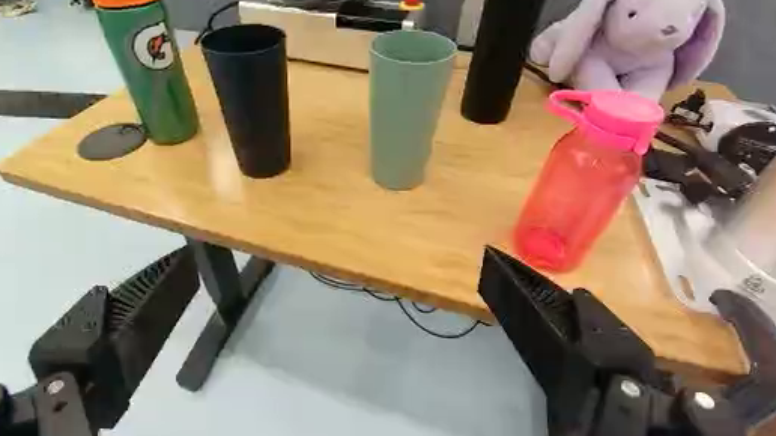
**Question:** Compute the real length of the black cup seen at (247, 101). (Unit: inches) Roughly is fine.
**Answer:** ~7 inches

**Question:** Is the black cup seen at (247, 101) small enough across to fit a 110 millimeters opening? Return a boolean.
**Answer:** true

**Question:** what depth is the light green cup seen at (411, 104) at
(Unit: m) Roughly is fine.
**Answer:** ~0.35 meters

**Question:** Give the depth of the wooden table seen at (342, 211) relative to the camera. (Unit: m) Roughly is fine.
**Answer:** ~0.40 meters

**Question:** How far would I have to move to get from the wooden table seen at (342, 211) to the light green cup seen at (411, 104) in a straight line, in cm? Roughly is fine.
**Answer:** ~14 centimeters

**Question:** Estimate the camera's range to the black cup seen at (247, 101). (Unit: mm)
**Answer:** ~366 millimeters

